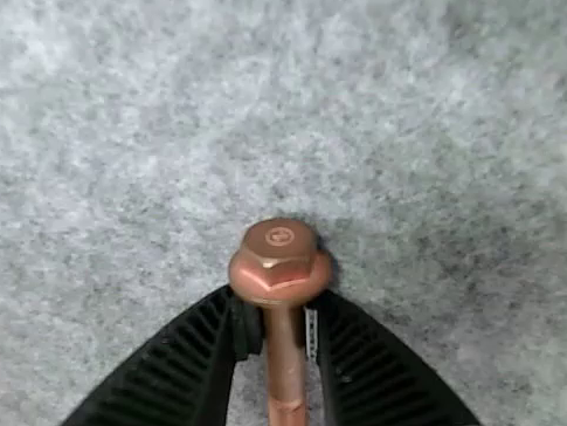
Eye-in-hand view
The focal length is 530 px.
**Note to self: check how much farther the spot at pixel (43, 316) is from the camera than the spot at pixel (344, 394). (in centimetres) Answer in a sentence.**
I'd say 4.9 centimeters.

**The copper bolt @ (278, 317) or the spot at pixel (310, 25), farther from camera? Answer in a sentence.**
That would be the copper bolt @ (278, 317).

**How distant is the spot at pixel (193, 35) from the copper bolt @ (278, 317)? (in centimetres) Answer in a sentence.**
My estimate is 6.0 centimeters.

**I'd like the distance from the camera to the spot at pixel (289, 263). (in centimetres) Tell me briefly.**
About 10.3 centimeters from the camera.

**What's the distance to the spot at pixel (193, 35) from the camera position? (in centimetres) Tell me briefly.**
Depth: 9.7 centimeters.

**camera to the spot at pixel (392, 119) distance pls
(in centimetres) Answer in a sentence.**
The depth is 9.8 centimeters.

